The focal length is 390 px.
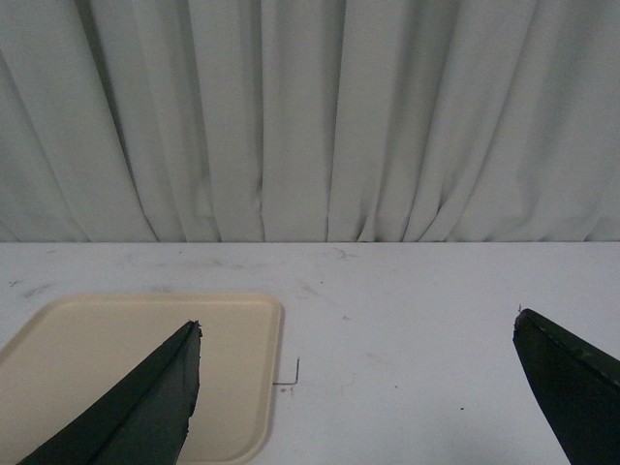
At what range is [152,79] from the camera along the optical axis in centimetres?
45.8

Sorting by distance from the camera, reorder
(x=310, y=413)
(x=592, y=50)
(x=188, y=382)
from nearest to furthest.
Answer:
(x=188, y=382), (x=310, y=413), (x=592, y=50)

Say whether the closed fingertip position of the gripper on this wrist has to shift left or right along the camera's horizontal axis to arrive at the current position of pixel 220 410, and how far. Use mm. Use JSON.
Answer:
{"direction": "left", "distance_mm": 95}

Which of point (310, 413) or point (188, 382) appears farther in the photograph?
point (310, 413)

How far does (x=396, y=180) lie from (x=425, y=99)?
0.379 feet

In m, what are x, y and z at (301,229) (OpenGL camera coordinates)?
(-0.014, 0.013, -0.613)

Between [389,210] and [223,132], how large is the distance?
26.6 centimetres

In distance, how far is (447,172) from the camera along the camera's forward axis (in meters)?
0.536

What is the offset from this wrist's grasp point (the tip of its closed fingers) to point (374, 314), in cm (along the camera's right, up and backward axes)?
(7.3, -7.5, -38.7)

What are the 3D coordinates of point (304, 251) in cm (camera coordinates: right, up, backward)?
(-0.9, -2.2, -61.1)

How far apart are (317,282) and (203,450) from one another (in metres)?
0.262

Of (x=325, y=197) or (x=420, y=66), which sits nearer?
(x=420, y=66)

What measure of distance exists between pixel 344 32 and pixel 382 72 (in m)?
0.061

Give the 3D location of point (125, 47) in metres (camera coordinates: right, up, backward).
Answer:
(-0.224, 0.229, -0.462)

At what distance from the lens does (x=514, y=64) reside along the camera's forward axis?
44.2cm

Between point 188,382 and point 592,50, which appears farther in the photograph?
point 592,50

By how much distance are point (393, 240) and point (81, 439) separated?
0.590 m

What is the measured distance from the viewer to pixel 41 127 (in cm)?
50.5

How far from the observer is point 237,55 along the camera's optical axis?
44.8 centimetres

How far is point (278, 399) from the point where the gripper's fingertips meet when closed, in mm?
317

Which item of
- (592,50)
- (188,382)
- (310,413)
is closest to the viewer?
(188,382)

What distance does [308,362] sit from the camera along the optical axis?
0.421m

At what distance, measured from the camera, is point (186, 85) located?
47.8 centimetres

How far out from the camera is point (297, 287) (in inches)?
21.07

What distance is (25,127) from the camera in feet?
1.691

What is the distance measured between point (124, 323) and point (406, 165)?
0.425 m

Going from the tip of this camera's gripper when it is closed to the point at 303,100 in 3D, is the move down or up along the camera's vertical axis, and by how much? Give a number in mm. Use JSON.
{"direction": "up", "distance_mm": 195}
